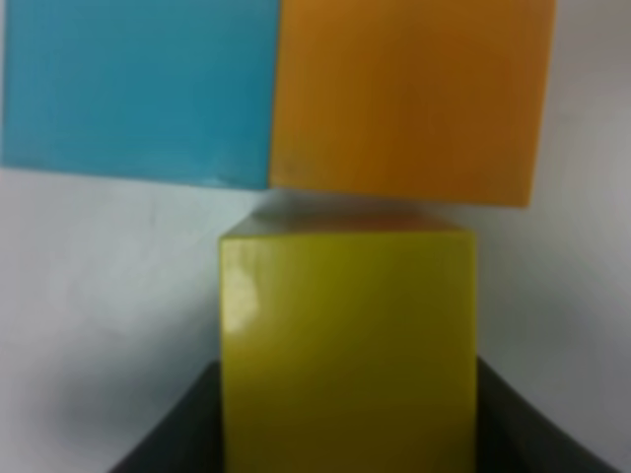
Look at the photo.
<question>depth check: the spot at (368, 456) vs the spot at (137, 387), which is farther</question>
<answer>spot at (137, 387)</answer>
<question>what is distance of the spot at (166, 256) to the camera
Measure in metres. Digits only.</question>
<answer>0.128</answer>
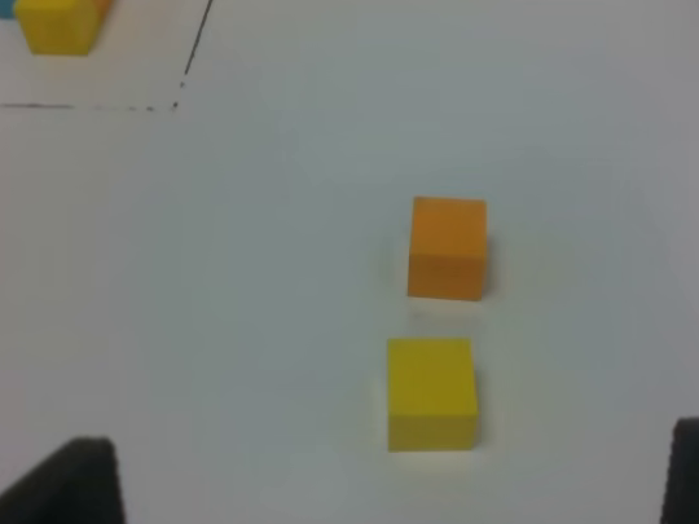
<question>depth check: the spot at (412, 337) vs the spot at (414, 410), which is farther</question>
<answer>spot at (412, 337)</answer>
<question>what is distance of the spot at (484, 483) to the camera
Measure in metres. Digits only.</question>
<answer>0.357</answer>
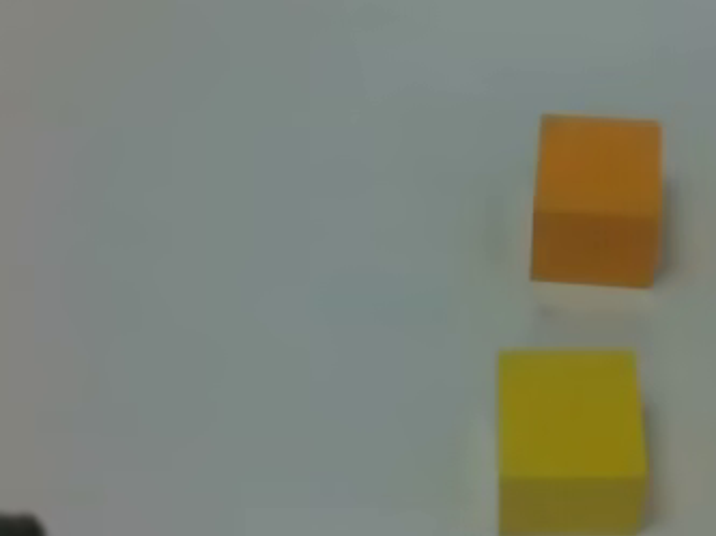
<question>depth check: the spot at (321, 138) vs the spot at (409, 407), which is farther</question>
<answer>spot at (321, 138)</answer>
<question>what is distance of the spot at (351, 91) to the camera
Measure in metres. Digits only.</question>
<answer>0.487</answer>
